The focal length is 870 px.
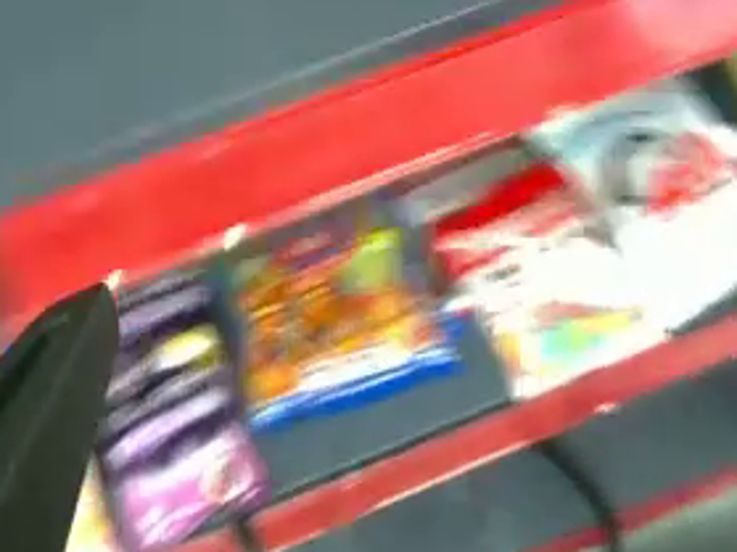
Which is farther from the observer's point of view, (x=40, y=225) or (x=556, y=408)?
(x=556, y=408)

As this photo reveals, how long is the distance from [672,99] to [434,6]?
478 millimetres

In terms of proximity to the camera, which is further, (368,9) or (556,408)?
(556,408)

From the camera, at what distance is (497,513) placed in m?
1.013

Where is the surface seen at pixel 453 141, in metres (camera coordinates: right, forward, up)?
(0.031, 0.322, 0.048)

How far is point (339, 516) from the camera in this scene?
2.169 feet

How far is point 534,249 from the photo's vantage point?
679 millimetres

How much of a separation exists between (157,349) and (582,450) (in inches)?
22.38

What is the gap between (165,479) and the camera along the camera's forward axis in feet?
2.126

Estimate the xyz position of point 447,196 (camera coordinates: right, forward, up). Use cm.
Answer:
(6.6, 72.3, 6.3)

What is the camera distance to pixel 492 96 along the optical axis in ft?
1.039

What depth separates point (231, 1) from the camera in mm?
324

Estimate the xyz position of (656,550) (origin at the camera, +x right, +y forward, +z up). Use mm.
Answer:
(358, 1034, -341)

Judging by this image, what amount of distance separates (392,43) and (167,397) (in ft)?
1.464

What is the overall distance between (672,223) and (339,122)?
0.456 metres

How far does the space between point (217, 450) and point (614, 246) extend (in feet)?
1.148

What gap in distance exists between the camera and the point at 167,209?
304mm

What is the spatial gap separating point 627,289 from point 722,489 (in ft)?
1.553

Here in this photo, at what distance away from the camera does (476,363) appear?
0.675 meters

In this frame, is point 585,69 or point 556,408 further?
point 556,408

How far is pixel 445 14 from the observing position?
12.00 inches
